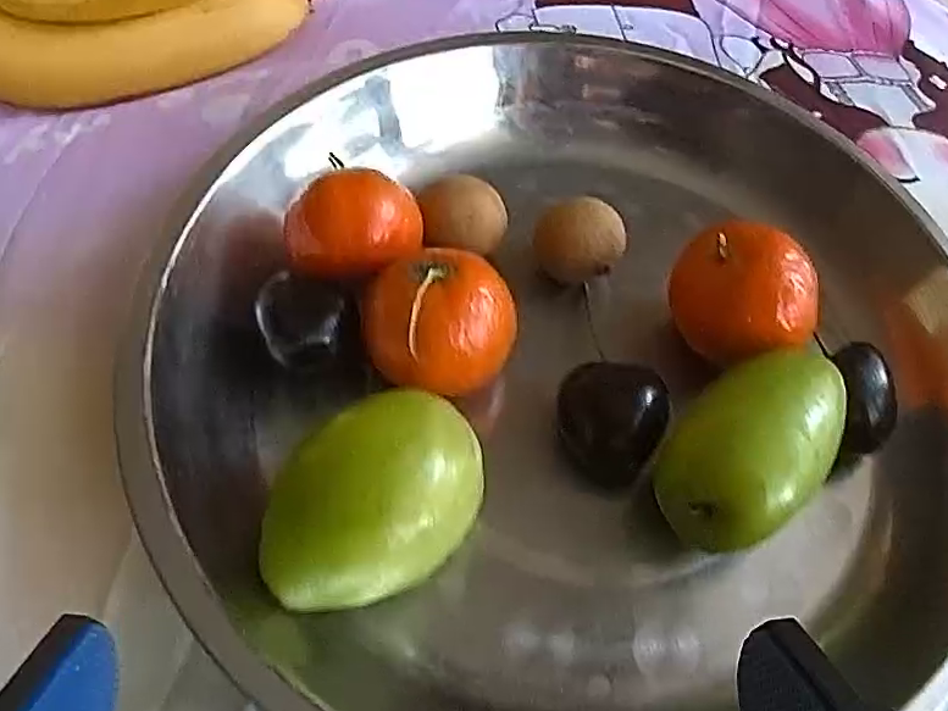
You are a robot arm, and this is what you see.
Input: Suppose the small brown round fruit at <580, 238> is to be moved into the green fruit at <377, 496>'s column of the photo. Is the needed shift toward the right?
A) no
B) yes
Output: A
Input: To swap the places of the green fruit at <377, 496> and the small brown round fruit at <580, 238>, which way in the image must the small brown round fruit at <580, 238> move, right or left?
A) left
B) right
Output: A
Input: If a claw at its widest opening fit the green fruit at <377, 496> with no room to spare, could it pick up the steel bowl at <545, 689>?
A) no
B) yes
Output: A
